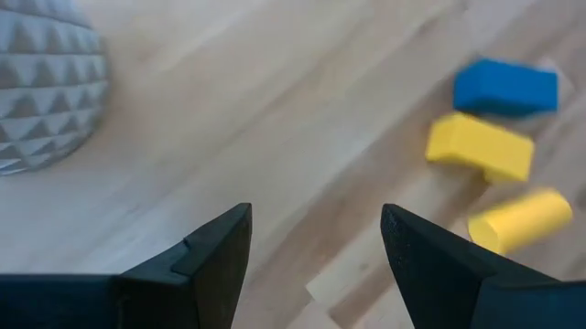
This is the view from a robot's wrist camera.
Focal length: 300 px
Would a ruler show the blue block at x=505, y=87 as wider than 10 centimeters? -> no
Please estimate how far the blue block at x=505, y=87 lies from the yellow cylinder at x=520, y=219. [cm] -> around 9.2 centimeters
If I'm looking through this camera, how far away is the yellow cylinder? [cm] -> around 20.1 centimeters
